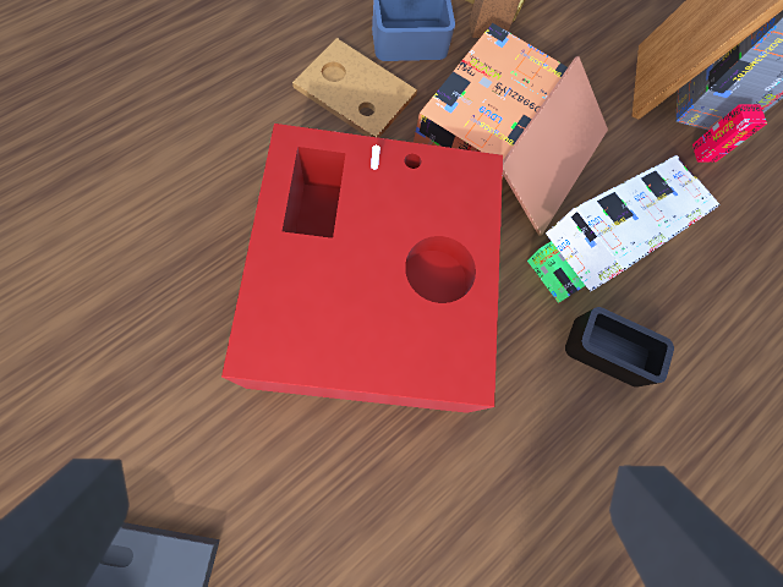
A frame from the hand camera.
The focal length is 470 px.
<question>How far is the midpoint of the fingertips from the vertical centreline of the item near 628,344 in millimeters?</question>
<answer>approximately 237 mm</answer>
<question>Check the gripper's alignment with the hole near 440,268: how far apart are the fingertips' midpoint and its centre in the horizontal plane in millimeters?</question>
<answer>approximately 138 mm</answer>
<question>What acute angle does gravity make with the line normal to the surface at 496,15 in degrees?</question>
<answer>approximately 90 degrees</answer>
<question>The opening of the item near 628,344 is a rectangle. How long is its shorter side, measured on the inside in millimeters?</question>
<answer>approximately 30 mm</answer>
